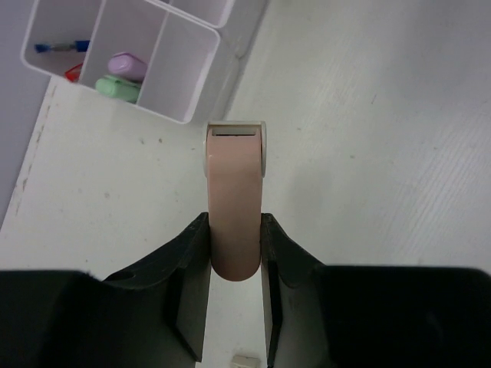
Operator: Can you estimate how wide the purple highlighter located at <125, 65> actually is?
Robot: 21 millimeters
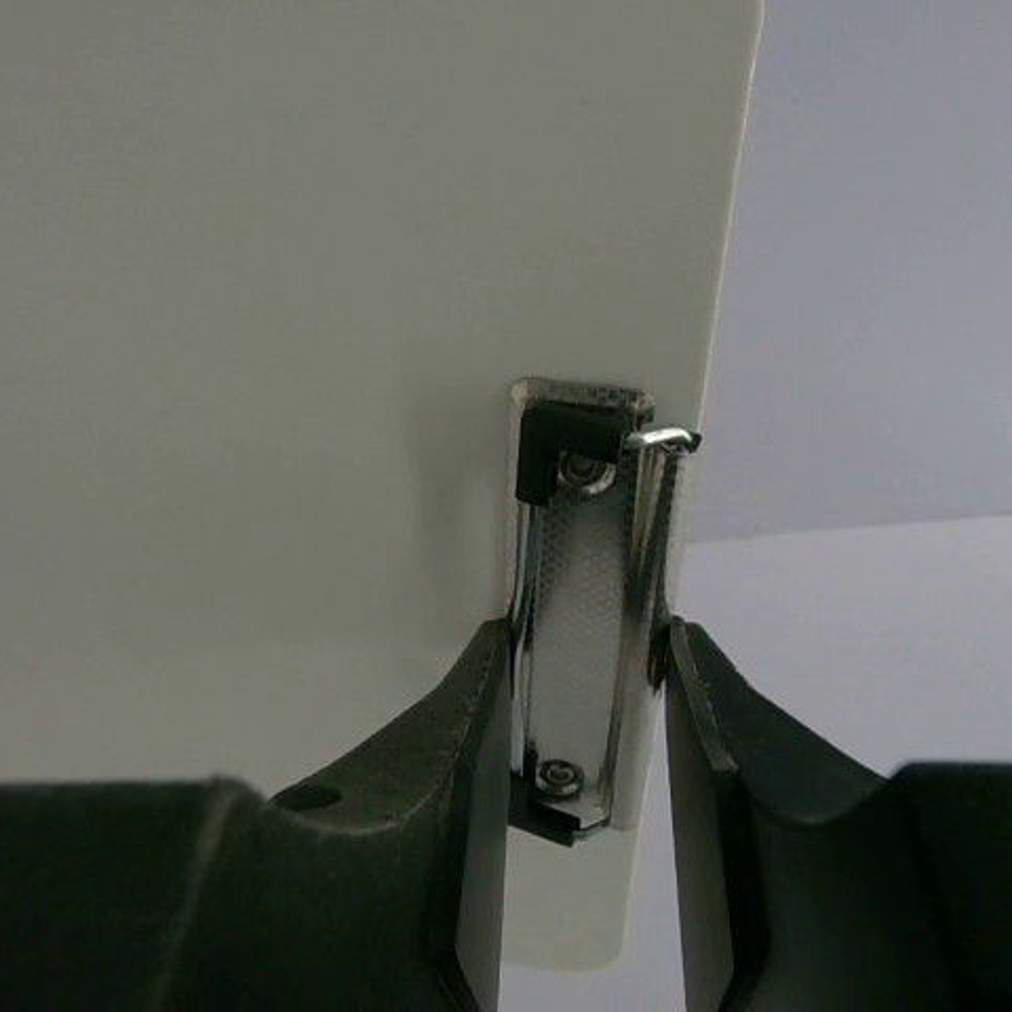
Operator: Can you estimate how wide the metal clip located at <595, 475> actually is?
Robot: 27 millimeters
